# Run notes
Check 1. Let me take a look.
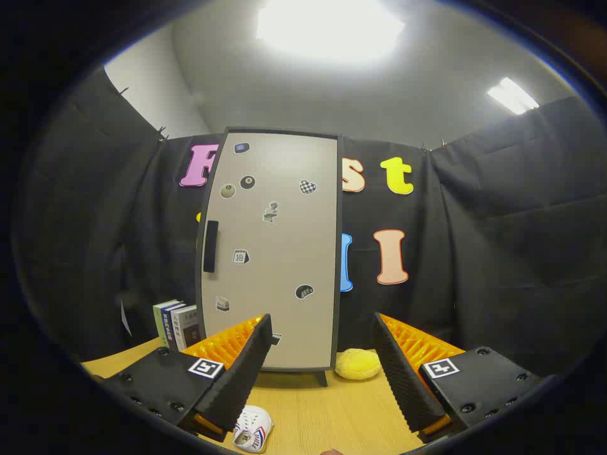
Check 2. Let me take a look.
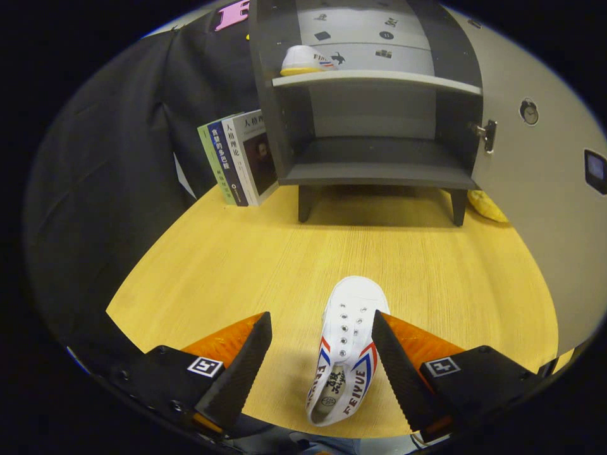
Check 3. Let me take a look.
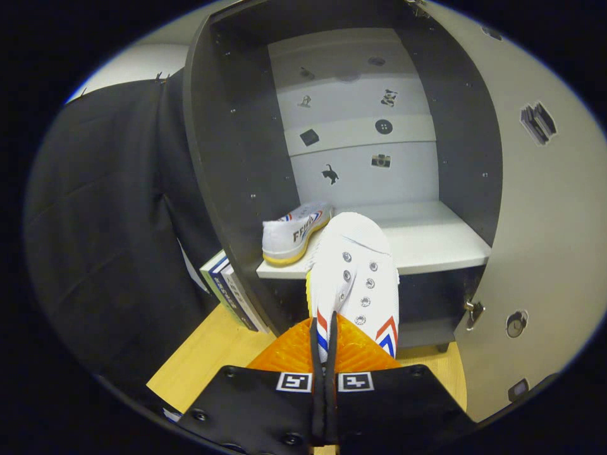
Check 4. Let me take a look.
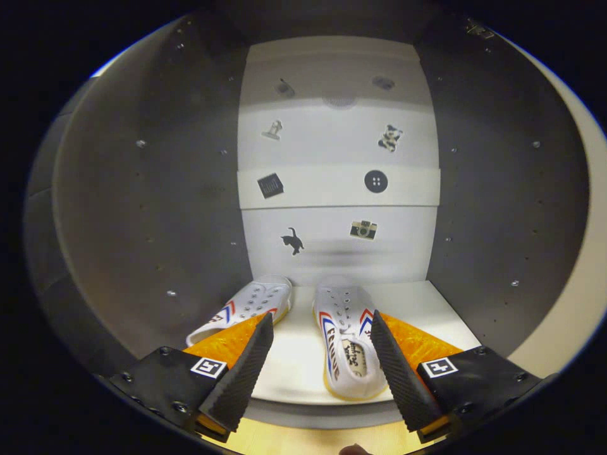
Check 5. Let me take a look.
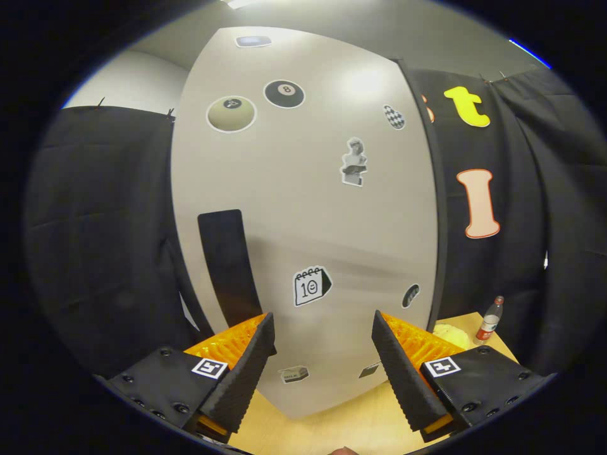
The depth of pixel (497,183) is 600mm.
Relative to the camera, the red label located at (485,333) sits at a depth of 399mm.
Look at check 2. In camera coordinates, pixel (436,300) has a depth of 183mm.
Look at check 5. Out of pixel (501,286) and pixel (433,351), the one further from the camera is pixel (501,286).
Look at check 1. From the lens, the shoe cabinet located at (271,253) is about 523mm away.
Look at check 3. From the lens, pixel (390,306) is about 141mm away.
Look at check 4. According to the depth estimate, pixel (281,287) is 304mm from the camera.
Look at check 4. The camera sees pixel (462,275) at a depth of 228mm.
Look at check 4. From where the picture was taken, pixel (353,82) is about 271mm away.
